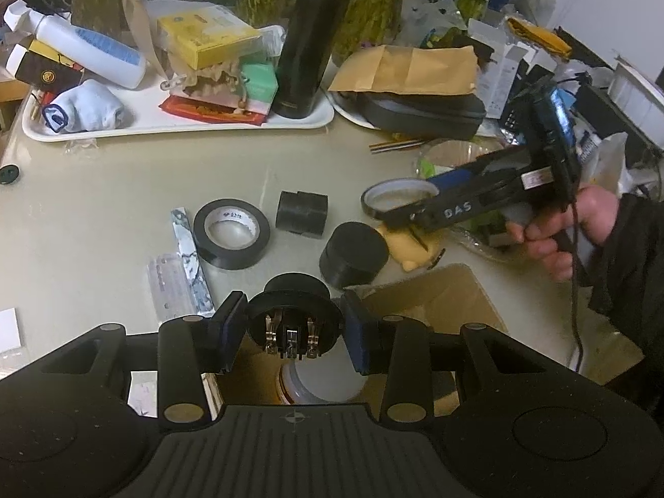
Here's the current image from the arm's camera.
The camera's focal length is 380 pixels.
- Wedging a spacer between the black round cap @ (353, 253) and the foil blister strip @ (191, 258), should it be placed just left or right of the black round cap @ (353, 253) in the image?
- Left
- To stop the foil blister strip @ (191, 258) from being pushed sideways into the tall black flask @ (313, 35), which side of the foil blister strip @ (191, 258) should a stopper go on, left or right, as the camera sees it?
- Right
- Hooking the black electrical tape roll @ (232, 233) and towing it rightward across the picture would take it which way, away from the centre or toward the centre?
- Toward the centre
